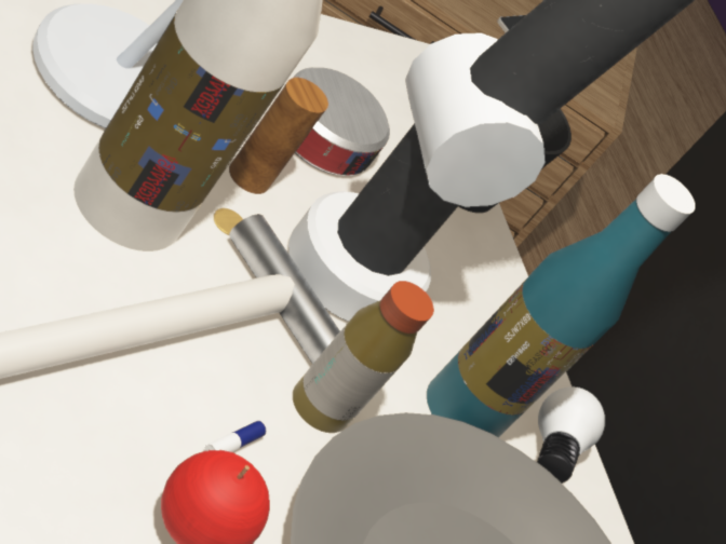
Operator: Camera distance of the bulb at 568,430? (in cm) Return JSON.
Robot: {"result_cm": 103.4}
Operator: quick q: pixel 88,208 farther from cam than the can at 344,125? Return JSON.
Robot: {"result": false}
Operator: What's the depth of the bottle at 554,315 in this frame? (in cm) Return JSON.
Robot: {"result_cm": 94.5}
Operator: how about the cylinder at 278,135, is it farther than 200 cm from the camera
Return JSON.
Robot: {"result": false}
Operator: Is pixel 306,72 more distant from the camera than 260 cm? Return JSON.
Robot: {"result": false}
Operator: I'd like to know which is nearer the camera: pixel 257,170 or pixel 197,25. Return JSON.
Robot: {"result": "pixel 197,25"}
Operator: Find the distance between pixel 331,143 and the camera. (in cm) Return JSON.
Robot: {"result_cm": 111.2}
